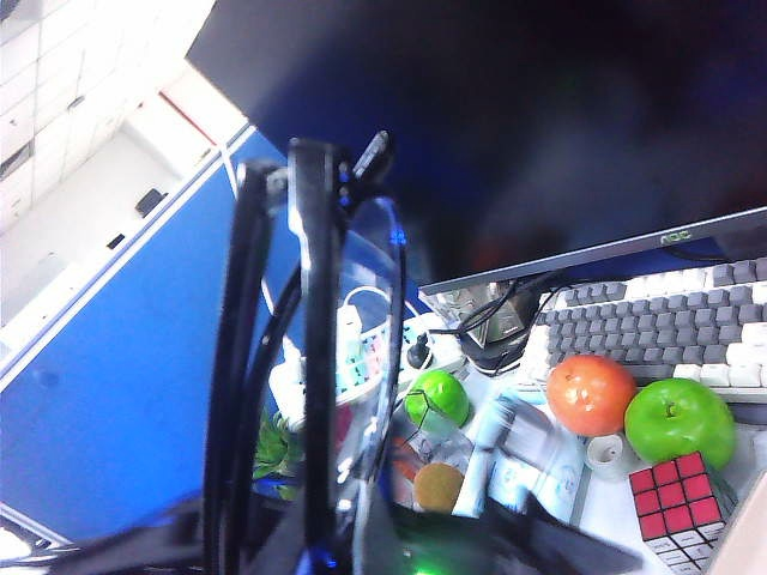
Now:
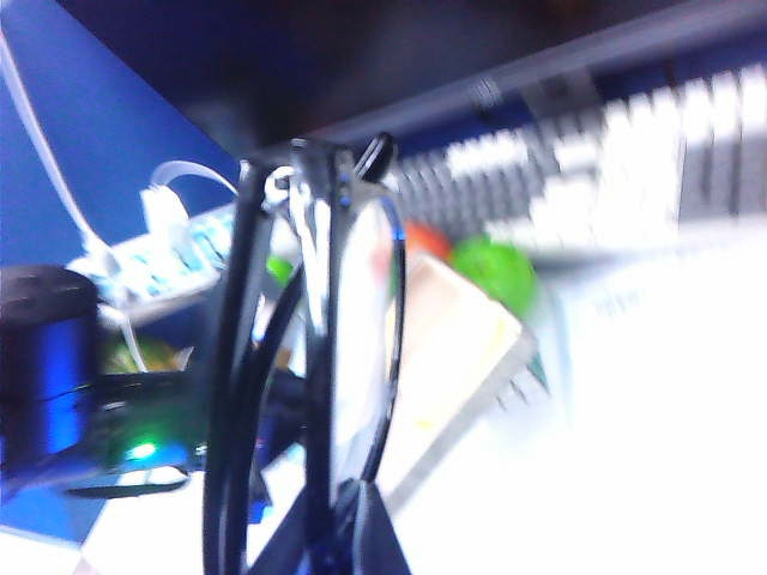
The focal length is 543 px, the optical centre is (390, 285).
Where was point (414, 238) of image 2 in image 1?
[595, 376]
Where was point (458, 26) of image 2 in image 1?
[655, 187]
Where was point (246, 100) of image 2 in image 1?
[436, 238]
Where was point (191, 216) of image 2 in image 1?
[365, 329]
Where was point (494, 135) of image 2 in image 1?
[681, 272]
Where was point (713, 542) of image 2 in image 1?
out of view
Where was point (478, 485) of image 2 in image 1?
out of view
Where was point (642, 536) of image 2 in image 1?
out of view
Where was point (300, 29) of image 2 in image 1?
[495, 186]
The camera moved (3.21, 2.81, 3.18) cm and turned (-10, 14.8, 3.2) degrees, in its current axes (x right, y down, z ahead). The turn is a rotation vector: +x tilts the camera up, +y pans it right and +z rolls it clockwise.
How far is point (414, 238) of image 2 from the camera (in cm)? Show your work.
Match in image 1: (595, 376)
Lens distortion: small
With the camera's turn undone = (595, 376) rotated by (10, -14.8, -3.2) degrees = (446, 270)
Parallax in x = 446 - 414 = 32 px
Pixels from centre = 446 - 390 = 56 px
Depth = (focal length · move right - pixels from centre · move ahead) / parallax = (543 · 3.21 - 56 · 3.18) / 32 = (1743.03 - 178.08) / 32 = 1564.95 / 32 = 48.9 cm
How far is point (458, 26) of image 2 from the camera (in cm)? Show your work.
Match in image 1: (655, 187)
Lens distortion: small
With the camera's turn undone = (655, 187) rotated by (10, -14.8, -3.2) degrees = (498, 87)
Parallax in y = 87 - 26 = 61 px
Pixels from centre = 87 - 285 = -198 px
Depth = (focal length · move down - pixels from centre · move ahead) / parallax = (543 · 2.81 - (-198) · 3.18) / 61 = (1525.83 - (-629.64)) / 61 = 2155.47 / 61 = 35.3 cm
